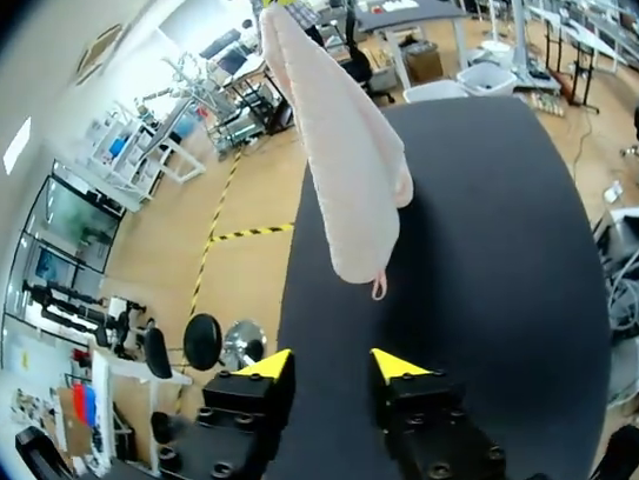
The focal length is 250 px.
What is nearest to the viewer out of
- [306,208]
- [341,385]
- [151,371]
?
[341,385]

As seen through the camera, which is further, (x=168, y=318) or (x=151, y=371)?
(x=168, y=318)

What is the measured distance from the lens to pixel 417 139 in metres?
0.560

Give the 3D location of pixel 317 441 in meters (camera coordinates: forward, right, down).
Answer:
(0.350, -0.008, 0.371)

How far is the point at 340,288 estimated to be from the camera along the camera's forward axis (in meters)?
0.479

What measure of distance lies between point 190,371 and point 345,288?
5.586ft

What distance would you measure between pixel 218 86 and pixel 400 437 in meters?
2.908

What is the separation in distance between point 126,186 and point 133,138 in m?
0.777

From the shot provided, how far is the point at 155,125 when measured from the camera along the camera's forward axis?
3.129m

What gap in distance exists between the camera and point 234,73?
168.5cm

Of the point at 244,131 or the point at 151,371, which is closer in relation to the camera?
the point at 151,371

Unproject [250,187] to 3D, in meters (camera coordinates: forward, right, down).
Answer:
(2.061, -0.596, -0.455)

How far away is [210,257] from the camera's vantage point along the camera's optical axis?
1.927 meters

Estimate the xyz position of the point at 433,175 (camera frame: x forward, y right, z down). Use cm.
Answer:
(49.6, 24.8, -14.4)

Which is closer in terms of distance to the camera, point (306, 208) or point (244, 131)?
point (306, 208)

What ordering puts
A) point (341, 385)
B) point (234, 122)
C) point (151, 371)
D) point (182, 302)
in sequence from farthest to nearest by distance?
point (234, 122) > point (182, 302) > point (151, 371) > point (341, 385)

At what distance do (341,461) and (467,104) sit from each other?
902mm

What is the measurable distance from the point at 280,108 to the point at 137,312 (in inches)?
107.00

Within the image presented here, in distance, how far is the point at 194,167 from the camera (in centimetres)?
280.6

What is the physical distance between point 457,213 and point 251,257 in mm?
1483

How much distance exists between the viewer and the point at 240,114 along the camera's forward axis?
2180 mm

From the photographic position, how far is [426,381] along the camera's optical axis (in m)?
0.076

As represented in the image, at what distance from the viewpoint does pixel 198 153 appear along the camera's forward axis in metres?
3.024
